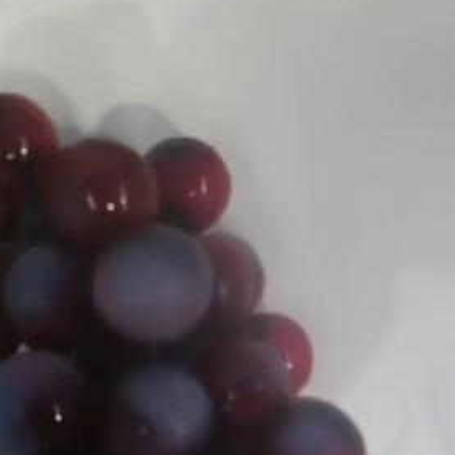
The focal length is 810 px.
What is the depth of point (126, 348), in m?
0.124
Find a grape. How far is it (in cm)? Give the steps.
Position in the image: (152, 289)
Edge pixels: (104, 318), (205, 256)
Size in pixels = √((205 − 104)² + (318 − 256)²) = 119 px
Physical size ≈ 1.8 cm
Distance from the camera = focal length × physical size / size in pixels = 810 × 1.8 / 119 = 12.3 cm
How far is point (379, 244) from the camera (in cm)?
18.0
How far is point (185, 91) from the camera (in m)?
0.171
